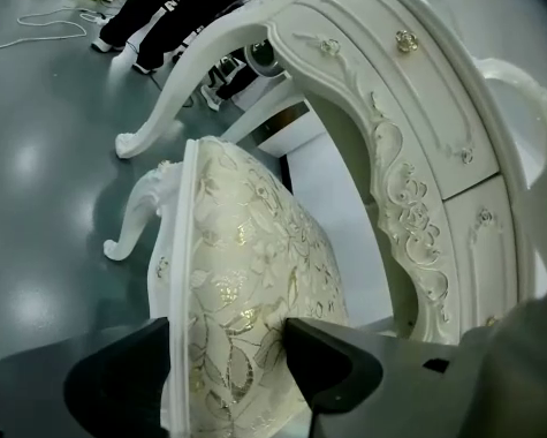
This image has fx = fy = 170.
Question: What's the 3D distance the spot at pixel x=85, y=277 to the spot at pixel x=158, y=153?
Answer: 52.6 centimeters

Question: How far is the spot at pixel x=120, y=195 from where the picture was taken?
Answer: 39.3 centimeters

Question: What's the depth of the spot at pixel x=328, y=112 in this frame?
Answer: 48.5 centimeters

